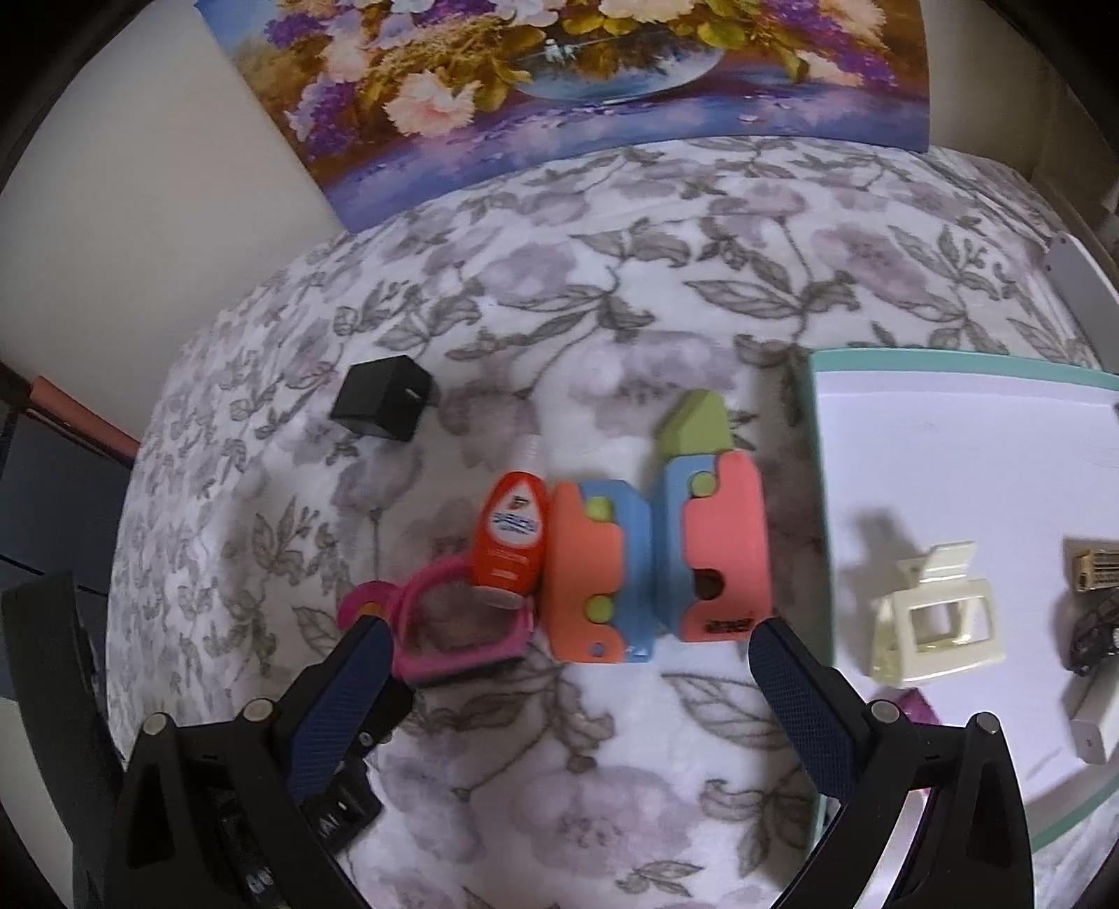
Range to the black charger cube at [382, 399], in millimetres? I'd say 206 millimetres.
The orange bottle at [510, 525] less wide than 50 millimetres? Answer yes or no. Yes
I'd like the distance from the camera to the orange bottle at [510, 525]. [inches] The depth is 6.4 inches.
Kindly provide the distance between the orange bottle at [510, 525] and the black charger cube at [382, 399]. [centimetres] Estimated: 10.5 centimetres.
